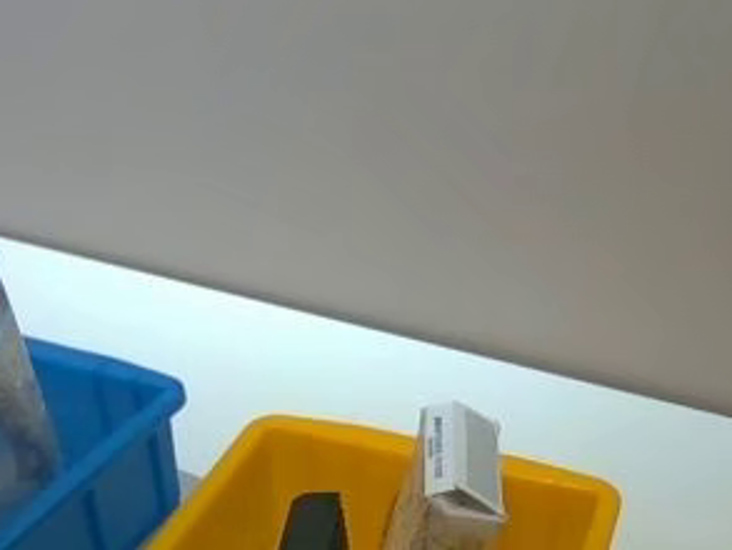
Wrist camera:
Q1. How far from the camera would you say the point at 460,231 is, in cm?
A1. 61.1 centimeters.

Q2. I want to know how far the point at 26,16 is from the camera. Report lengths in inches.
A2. 26.9 inches.

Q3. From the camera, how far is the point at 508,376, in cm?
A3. 61.7 centimeters.

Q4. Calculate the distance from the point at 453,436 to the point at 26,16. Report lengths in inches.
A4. 17.7 inches.

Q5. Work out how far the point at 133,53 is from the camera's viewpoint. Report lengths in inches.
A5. 25.9 inches.

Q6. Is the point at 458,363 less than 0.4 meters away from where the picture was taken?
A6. No.

